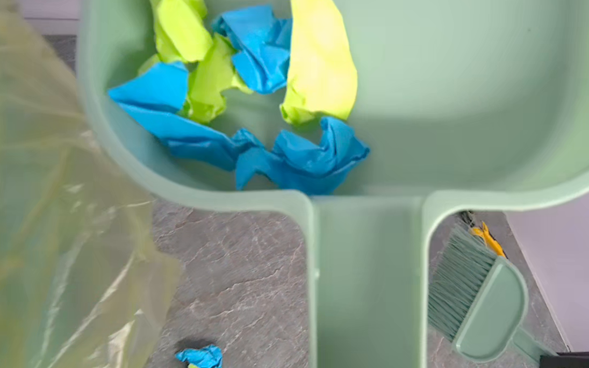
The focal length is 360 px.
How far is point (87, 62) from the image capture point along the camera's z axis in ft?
0.344

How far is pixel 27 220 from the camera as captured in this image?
0.137 meters

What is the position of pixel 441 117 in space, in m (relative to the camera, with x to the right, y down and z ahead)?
(0.052, -0.022, 0.121)

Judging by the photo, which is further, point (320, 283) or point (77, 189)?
point (77, 189)

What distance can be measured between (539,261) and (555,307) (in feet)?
0.290

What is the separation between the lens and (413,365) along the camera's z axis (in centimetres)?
6.9

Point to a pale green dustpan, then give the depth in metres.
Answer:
[505, 57], 0.115 metres

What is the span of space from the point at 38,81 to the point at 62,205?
0.150ft

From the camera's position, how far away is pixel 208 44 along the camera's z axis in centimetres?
12.9

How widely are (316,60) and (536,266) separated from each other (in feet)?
2.289

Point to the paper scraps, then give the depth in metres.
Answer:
[260, 74], 0.128 metres

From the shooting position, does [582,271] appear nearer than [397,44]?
No

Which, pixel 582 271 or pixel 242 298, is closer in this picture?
pixel 242 298

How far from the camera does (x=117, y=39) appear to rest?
11.6 centimetres

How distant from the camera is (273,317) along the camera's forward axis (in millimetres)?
409

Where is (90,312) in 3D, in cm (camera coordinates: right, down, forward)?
(-8.3, 5.1, 16.6)

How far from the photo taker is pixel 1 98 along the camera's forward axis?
147 mm

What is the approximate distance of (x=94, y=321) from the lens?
6.64 inches
